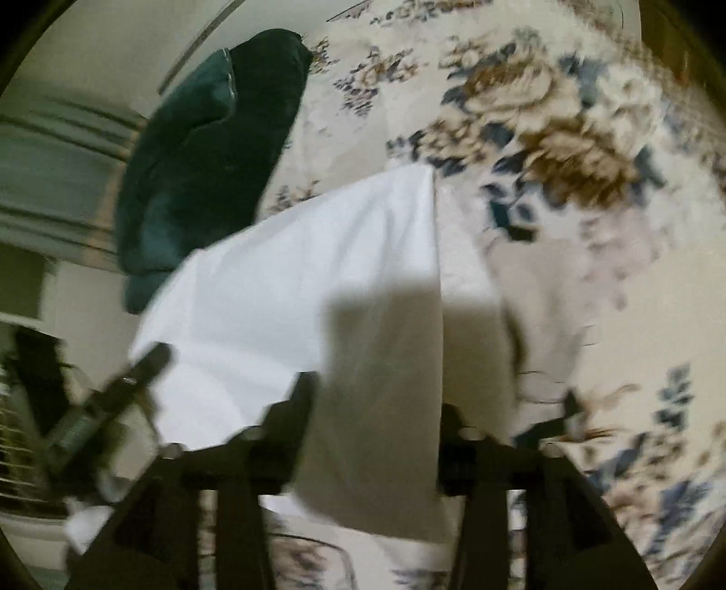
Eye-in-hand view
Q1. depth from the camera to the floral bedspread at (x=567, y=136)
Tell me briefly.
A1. Somewhere near 220 millimeters.

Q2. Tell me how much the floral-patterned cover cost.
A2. can't tell from the photo

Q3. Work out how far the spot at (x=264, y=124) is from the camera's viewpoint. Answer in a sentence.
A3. The depth is 474 millimeters.

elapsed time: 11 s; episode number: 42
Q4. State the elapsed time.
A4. The elapsed time is 11 s.

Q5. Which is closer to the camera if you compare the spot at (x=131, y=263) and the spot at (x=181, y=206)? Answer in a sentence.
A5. The nearer one is the spot at (x=181, y=206).

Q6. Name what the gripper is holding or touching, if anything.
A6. a white cloth

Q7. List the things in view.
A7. In view are a white cloth, a floral-patterned cover, a dark green cushion-like object, some blue-grey fabric and black gripper fingers.

